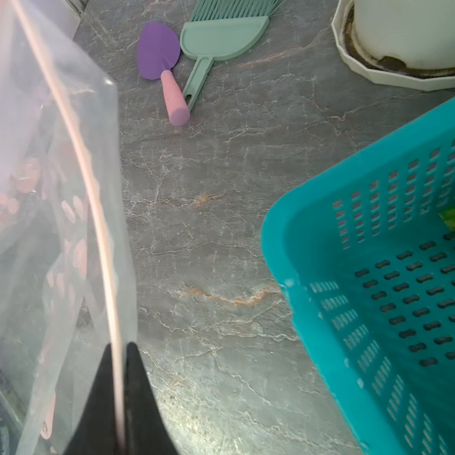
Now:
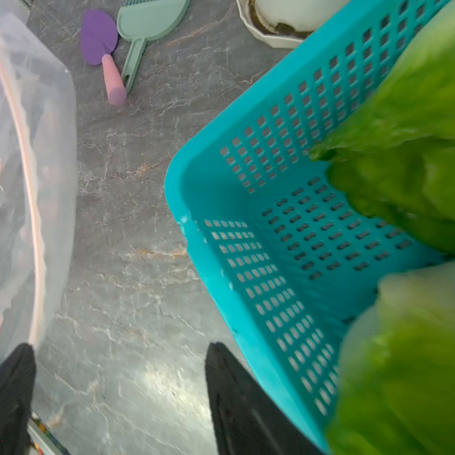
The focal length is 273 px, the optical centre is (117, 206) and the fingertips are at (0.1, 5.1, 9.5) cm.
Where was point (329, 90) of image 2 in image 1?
out of view
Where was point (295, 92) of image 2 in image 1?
[446, 147]
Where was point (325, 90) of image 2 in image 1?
out of view
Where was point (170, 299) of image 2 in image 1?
[228, 353]
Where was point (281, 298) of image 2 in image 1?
[398, 391]
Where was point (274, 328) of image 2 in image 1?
[411, 442]
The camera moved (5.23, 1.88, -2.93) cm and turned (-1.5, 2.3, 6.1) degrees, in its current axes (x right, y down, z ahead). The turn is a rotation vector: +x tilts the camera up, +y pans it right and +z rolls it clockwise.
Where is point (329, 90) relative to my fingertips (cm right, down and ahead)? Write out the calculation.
Same point in image 1: out of view, so can't triangulate
Depth ≈ 19.7 cm
Right of the camera ≈ 15.3 cm
Down from the camera ≈ -7.8 cm
Offset = (right, down, depth) - fingertips = (15.3, -7.8, 19.7) - (0.1, 5.1, 9.5) = (15.2, -12.9, 10.2) cm
Between the fingers? no
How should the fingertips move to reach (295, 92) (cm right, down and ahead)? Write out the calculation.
Same point in image 1: (446, 147)
Lens distortion: small
Corrected for the turn = (446, 147) rotated by (1.5, -2.3, -6.1) degrees = (415, 109)
Shift in x = 415 - 295 = 120 px
Pixels from centre = 415 - 117 = 298 px
Depth = (focal length × move right - pixels from centre × move ahead) / shift = (273 × 5.23 - 298 × (-2.93)) / 120 = (1427.79 - (-873.14)) / 120 = 2300.93 / 120 = 19.2 cm
Right of the camera ≈ 12.5 cm
Down from the camera ≈ -7.4 cm
Offset = (right, down, depth) - fingertips = (12.5, -7.4, 19.2) - (0.1, 5.1, 9.5) = (12.4, -12.5, 9.7) cm
Between the fingers? no
